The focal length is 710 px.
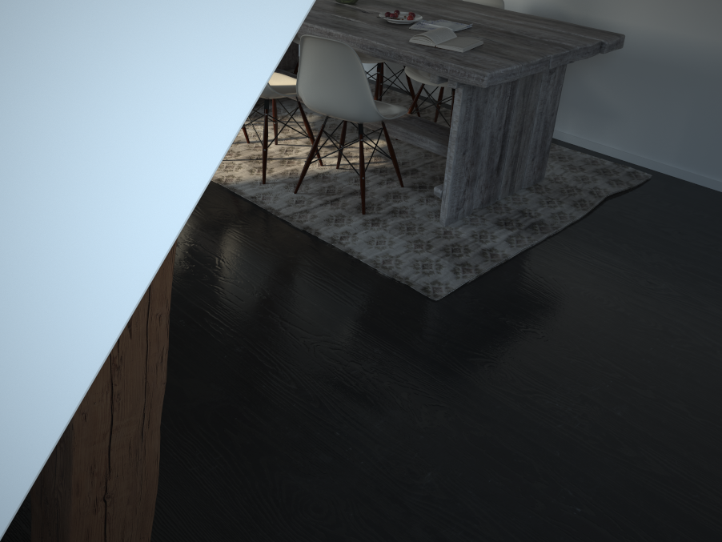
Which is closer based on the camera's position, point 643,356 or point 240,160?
point 643,356

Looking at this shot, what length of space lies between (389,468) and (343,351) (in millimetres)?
533

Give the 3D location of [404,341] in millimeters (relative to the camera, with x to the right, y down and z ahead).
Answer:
(151, 245, 2477)

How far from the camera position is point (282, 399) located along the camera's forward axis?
2184 mm

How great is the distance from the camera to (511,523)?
72.2 inches

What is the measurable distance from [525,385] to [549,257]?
90 cm

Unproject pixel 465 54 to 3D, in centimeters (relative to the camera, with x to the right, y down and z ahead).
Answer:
(42, -87, 283)

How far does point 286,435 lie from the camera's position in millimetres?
2054

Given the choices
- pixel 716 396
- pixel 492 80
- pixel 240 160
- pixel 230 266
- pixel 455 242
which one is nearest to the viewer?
pixel 716 396

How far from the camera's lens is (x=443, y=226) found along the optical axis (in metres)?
3.23

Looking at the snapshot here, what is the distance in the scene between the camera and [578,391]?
2.30 metres

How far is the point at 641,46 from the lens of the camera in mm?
3816

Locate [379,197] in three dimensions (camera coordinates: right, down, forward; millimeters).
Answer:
(92, -361, 3468)

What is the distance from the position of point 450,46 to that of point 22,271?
283cm

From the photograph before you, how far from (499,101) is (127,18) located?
3.06 meters

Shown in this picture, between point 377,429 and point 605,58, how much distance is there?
283 cm

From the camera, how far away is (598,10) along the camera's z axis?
3.91 meters

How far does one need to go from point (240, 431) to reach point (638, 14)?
3.10 metres

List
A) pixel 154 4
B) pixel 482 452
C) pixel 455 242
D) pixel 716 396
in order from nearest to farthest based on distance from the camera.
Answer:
pixel 154 4 < pixel 482 452 < pixel 716 396 < pixel 455 242

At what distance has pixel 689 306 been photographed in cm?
278

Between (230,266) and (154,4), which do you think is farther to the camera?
(230,266)

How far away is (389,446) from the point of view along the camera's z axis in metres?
2.04

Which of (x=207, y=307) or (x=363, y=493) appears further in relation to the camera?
(x=207, y=307)
